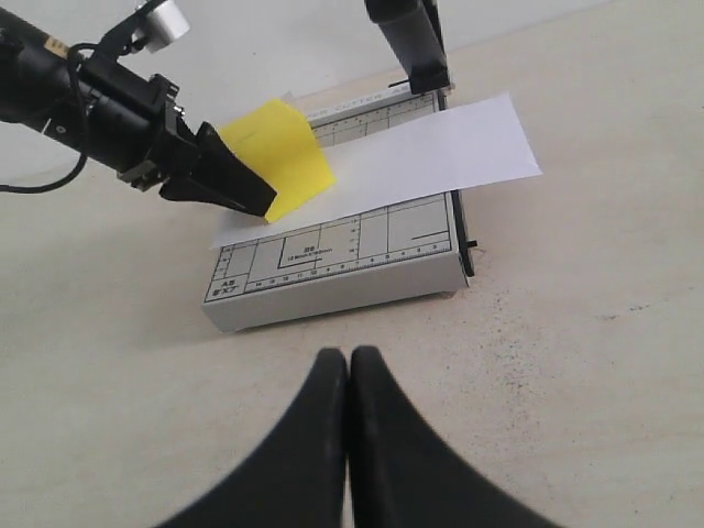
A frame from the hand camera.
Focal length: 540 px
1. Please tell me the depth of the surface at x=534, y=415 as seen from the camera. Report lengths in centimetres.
Around 27.2 cm.
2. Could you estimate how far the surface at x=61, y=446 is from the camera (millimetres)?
Estimated at 375 mm.
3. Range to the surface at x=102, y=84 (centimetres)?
32.1 cm, roughly.
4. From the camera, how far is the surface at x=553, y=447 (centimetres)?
Somewhere near 25.7 cm.
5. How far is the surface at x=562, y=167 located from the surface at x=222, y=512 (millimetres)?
~391 mm
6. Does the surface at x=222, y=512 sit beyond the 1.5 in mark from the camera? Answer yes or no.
Yes.
